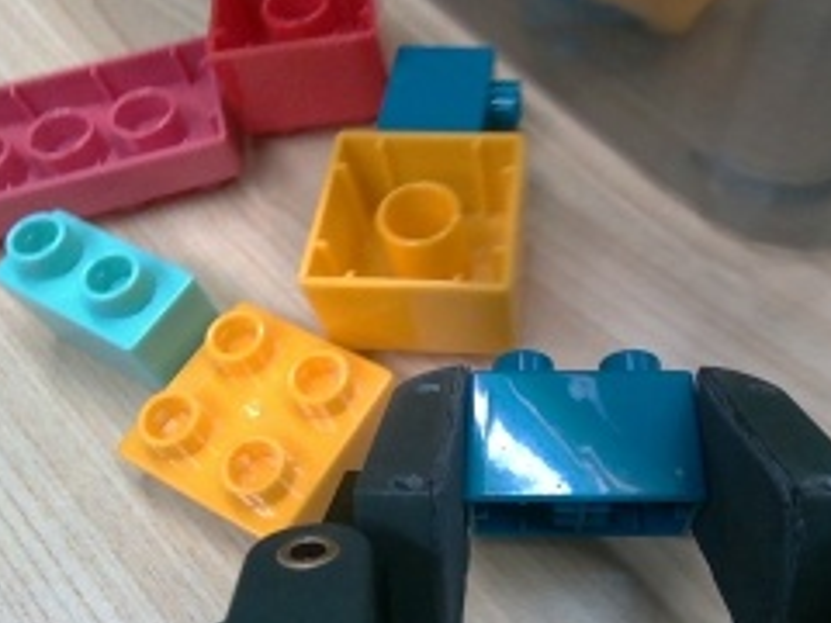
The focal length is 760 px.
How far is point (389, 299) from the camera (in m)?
0.112
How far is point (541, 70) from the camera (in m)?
0.151
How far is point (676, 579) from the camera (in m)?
0.110
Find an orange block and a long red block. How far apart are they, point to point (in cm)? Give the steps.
Orange block: at (254, 427), depth ≈ 11.4 cm
Long red block: at (88, 140), depth ≈ 14.3 cm
Offset in the image plane ≈ 6.8 cm
Depth offset = 14.3 - 11.4 = 2.9 cm
Distance = √(offset in the image plane² + depth offset²) = √(6.8² + 2.9²) = 7.4 cm
